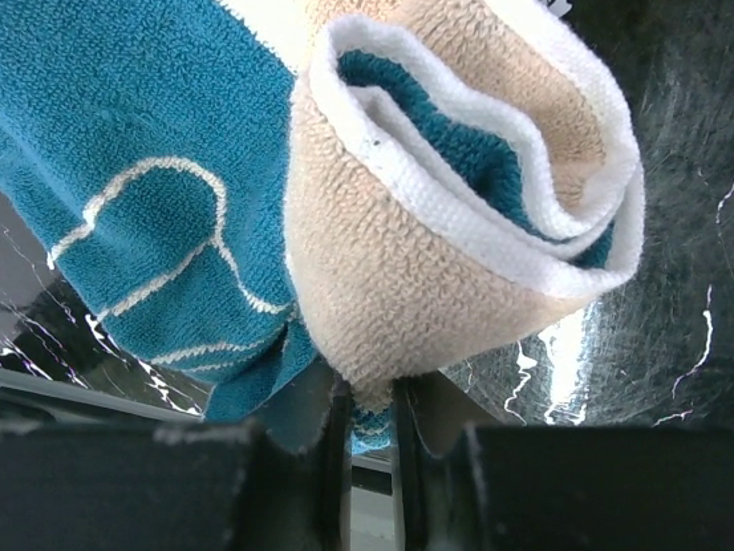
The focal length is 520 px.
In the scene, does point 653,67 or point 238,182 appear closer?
point 653,67

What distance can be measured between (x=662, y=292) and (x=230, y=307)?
0.131 metres

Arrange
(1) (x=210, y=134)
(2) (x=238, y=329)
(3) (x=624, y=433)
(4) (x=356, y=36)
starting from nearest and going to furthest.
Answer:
(3) (x=624, y=433), (4) (x=356, y=36), (1) (x=210, y=134), (2) (x=238, y=329)

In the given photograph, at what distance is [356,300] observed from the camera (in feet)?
0.310

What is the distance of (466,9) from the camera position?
89 millimetres

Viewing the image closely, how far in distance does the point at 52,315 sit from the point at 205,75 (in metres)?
0.230

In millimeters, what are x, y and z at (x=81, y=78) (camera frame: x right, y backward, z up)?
(-73, -133, 50)

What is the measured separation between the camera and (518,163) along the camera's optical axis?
8.8 cm

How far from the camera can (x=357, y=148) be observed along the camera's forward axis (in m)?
0.082

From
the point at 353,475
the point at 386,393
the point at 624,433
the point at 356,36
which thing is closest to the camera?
the point at 624,433

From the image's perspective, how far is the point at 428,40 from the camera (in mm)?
92

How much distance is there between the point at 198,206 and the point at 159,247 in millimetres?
18

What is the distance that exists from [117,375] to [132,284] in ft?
0.619

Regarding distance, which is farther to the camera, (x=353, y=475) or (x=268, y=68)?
(x=353, y=475)

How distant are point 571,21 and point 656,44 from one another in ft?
0.061

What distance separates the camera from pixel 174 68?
0.129 metres

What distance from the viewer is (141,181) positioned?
0.484ft

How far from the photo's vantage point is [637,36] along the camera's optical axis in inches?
4.29

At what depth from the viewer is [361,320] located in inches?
3.78

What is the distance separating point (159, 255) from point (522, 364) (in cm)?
13.2

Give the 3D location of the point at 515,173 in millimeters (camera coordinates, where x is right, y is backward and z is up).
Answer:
(26, -89, 18)

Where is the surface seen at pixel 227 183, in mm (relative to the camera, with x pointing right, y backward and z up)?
(-39, -146, 26)
